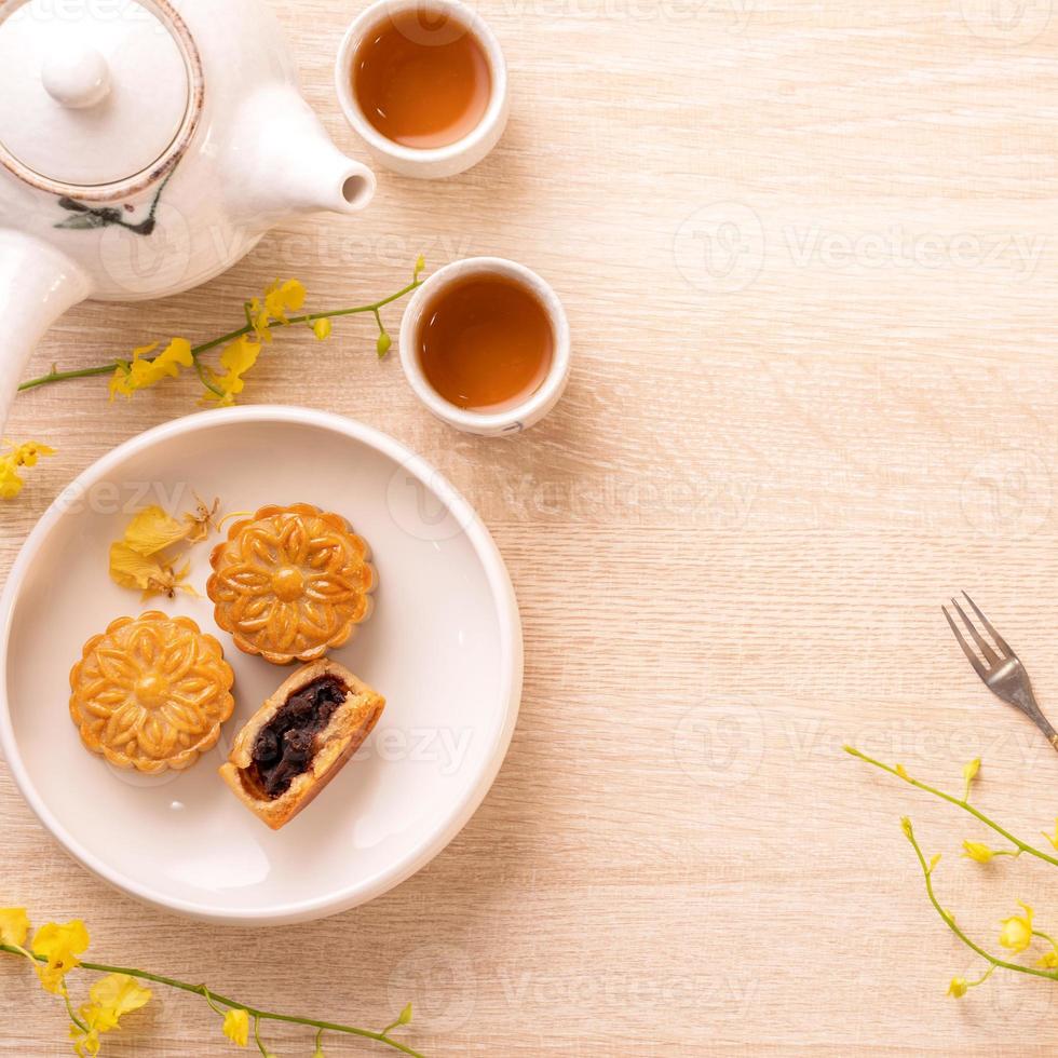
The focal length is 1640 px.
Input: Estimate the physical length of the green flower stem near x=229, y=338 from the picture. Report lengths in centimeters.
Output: Around 15.3 cm.
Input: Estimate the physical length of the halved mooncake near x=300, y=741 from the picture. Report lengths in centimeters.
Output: Around 5.9 cm.
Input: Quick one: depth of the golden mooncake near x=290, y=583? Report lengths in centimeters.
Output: Around 57.9 cm.
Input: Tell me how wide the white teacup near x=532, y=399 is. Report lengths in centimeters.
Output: Around 5.9 cm.
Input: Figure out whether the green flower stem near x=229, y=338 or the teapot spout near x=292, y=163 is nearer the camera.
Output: The teapot spout.
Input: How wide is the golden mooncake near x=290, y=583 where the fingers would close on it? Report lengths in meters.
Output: Around 0.058 m.
